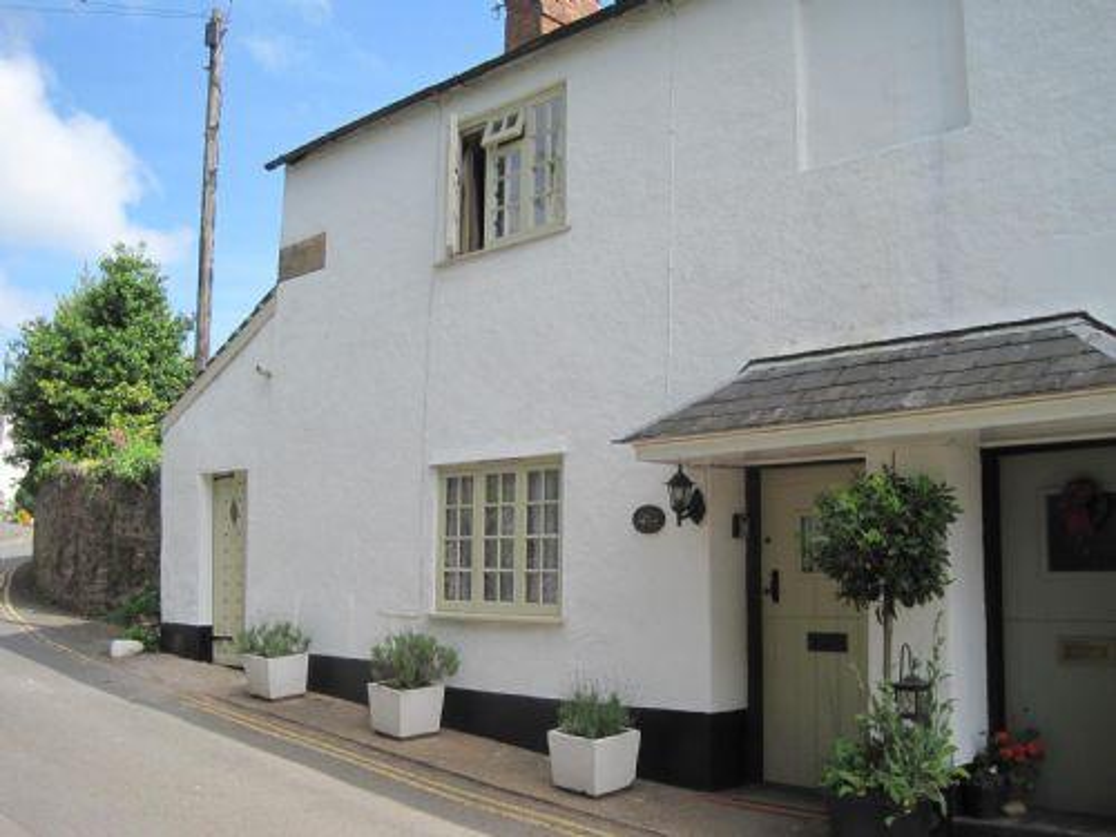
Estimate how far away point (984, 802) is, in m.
6.578
